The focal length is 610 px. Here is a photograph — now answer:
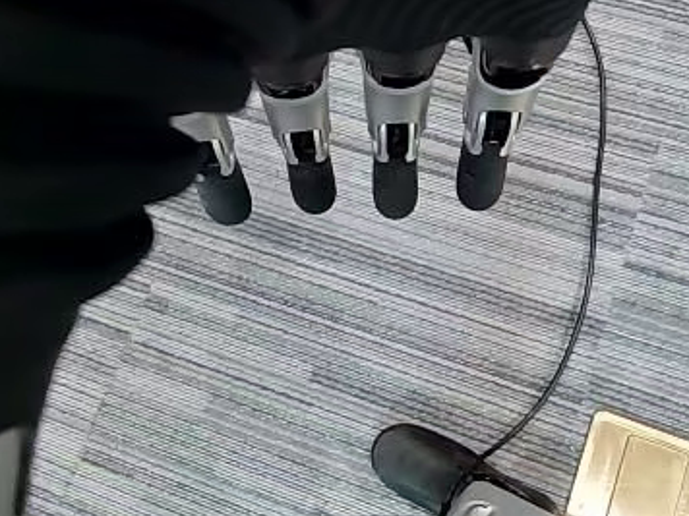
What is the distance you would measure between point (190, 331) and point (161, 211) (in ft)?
0.429

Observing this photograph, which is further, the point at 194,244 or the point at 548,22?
the point at 194,244

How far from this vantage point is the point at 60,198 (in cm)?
7.0

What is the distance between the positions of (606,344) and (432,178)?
232mm

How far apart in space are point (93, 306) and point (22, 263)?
24.41 inches

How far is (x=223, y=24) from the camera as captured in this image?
0.209 ft

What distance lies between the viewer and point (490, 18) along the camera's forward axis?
9.5 centimetres

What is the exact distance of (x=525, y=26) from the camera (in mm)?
100

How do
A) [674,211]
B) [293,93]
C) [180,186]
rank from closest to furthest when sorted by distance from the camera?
[180,186]
[293,93]
[674,211]

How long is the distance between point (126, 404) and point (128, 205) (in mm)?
596

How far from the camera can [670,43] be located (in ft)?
1.950

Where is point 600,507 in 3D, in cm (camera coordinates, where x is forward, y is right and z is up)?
(53.1, 23.4, -22.8)

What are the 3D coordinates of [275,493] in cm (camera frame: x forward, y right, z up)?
(57.7, -6.5, -22.7)

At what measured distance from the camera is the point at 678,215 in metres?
0.564

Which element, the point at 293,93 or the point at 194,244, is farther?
the point at 194,244

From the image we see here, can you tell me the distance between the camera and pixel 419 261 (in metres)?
0.596

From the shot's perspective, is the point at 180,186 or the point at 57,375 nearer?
the point at 180,186

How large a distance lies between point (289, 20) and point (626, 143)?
0.593m

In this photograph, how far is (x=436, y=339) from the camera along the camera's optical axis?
57.9cm

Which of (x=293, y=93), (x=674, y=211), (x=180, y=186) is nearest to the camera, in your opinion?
(x=180, y=186)

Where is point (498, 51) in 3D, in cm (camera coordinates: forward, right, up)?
(11.3, 2.8, 3.8)

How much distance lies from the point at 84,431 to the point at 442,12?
25.08 inches

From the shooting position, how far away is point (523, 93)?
14.3 centimetres
